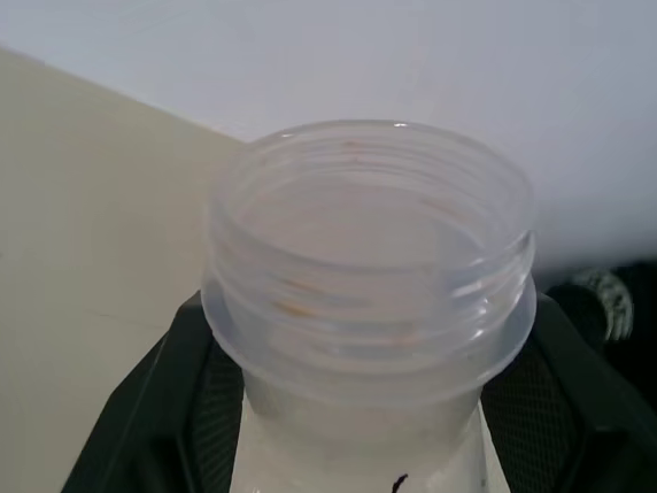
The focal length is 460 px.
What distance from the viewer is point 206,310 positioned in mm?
70

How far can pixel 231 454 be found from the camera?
0.236ft

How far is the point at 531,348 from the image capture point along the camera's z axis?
6.7 centimetres

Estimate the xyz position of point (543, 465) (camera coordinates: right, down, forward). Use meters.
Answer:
(0.031, 0.032, 0.065)

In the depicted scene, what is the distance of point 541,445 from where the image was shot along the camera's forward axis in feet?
0.214

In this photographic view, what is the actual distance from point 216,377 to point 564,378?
48 millimetres

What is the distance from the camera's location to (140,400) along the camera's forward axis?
0.060 metres

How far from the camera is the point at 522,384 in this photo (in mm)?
69

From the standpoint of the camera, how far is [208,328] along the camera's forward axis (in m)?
0.068

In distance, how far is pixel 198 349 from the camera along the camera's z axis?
6.5 centimetres

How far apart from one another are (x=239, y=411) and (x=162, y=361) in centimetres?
1.8

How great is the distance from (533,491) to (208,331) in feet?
0.179

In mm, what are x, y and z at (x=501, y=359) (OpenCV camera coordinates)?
(26, 17, 67)

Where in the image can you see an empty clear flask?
(366, 224)
